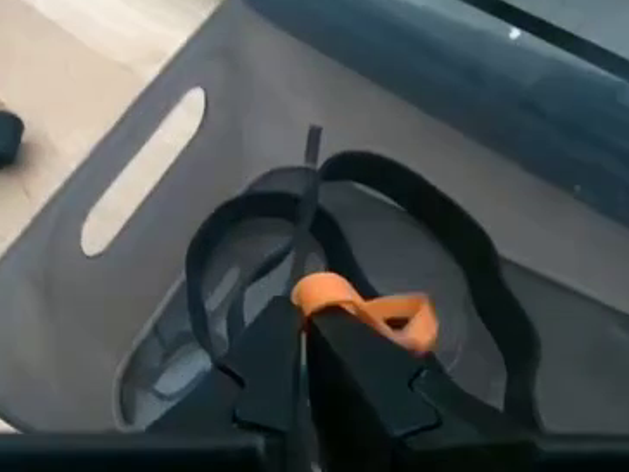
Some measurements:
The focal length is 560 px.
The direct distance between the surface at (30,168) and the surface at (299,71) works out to 11.7 cm.
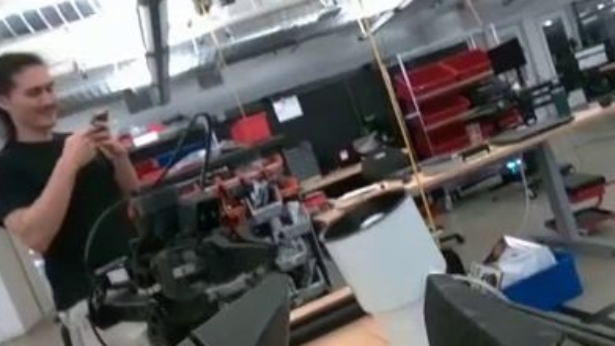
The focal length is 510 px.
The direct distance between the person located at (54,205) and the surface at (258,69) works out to 398.3 cm.
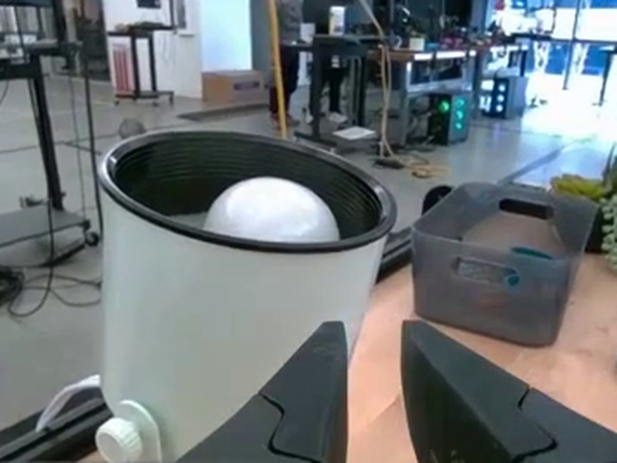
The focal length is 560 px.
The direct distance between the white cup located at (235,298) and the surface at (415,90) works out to 505.0 cm.
